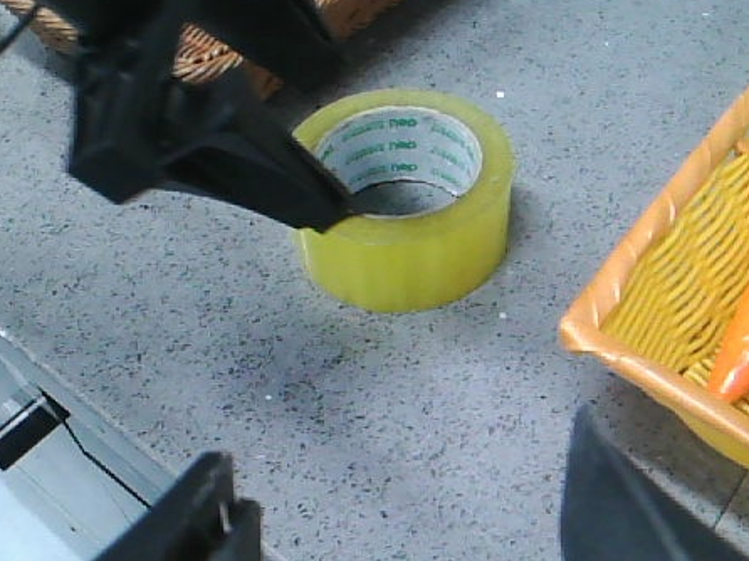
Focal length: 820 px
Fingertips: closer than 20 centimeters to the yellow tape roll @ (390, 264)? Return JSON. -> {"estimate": false}
